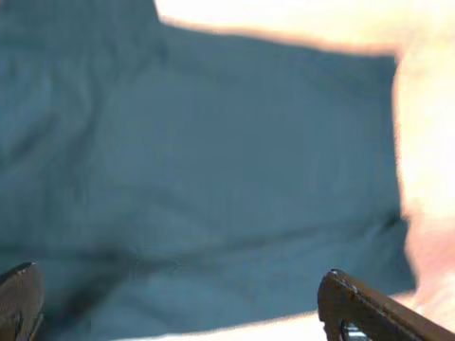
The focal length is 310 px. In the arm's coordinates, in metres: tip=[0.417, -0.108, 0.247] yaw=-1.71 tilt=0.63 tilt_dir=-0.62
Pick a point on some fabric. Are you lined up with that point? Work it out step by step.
Fabric: pixel (164, 154)
Where the gripper would land if lowered straight down: (106, 222)
Gap right in the image ≈ 0.065 m
Gap up in the image ≈ 0.079 m
Image right, in the arm's axes = (cos(yaw), sin(yaw)) = (cos(-1.71), sin(-1.71)) = (-0.139, -0.990)
Image up, in the arm's axes = (-sin(yaw), cos(yaw)) = (0.990, -0.139)
Move = gap right × image right + gap up × image up = 0.065 × (-0.139, -0.990) + 0.079 × (0.990, -0.139) = (0.069, -0.075) m
Goal = tip + move = (0.417, -0.108) + (0.069, -0.075) = (0.486, -0.183) m
Distance to move = √(0.069² + (-0.075)²) = 0.102 m
Lined up (within 0.02 m)? 0.102 ≥ 0.02, so no
